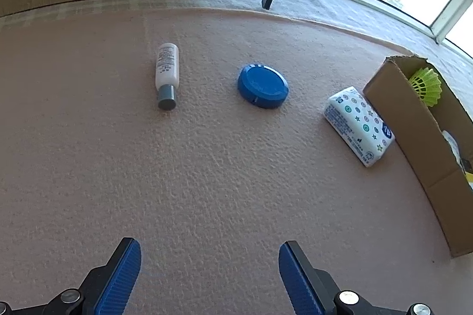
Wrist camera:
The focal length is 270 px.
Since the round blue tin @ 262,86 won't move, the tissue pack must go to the left in the image to meet it.
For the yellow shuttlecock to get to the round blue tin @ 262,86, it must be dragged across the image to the left.
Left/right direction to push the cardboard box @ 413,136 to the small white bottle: left.
